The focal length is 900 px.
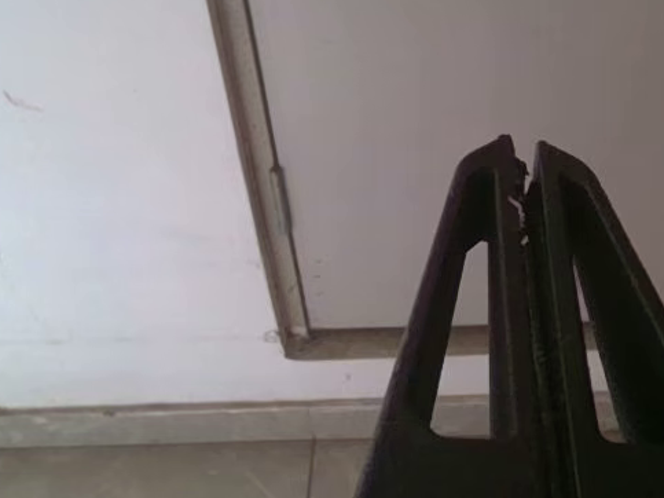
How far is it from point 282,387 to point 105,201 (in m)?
0.389

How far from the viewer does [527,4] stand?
2.876 feet

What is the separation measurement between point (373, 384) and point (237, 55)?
0.542m

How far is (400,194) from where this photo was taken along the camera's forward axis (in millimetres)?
1065

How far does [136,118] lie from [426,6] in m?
0.334

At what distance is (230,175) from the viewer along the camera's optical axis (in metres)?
1.029

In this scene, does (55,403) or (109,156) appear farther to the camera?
(55,403)

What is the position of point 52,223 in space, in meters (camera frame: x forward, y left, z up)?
(1.105, 0.326, 0.033)

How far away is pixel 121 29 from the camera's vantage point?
0.909m

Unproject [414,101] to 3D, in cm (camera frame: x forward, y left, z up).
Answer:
(97.1, -9.3, 16.4)

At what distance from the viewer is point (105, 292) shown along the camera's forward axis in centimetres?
118.5

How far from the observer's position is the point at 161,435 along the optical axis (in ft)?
4.481

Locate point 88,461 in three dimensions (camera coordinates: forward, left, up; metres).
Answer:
(1.365, 0.348, -0.307)

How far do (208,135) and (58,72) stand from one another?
6.41 inches

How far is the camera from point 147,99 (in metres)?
0.965

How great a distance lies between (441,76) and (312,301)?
394 mm

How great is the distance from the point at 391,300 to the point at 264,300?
0.546 feet

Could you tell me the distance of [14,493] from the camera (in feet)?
4.430

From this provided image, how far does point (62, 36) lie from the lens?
0.921 meters

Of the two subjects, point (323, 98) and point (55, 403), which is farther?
point (55, 403)

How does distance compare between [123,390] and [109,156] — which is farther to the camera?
[123,390]
